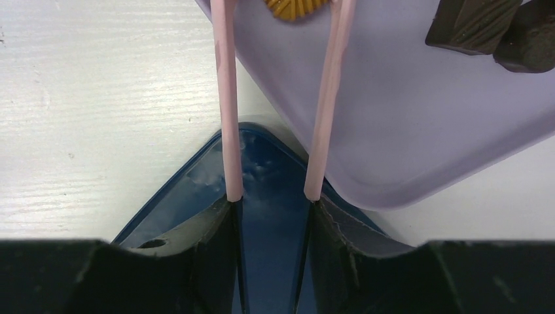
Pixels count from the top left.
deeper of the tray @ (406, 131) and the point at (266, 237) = The point at (266, 237)
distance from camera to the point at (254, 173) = 7 inches
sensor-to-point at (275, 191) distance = 7 inches
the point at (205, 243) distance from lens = 3 inches
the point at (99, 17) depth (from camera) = 5 inches
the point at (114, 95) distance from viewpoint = 6 inches
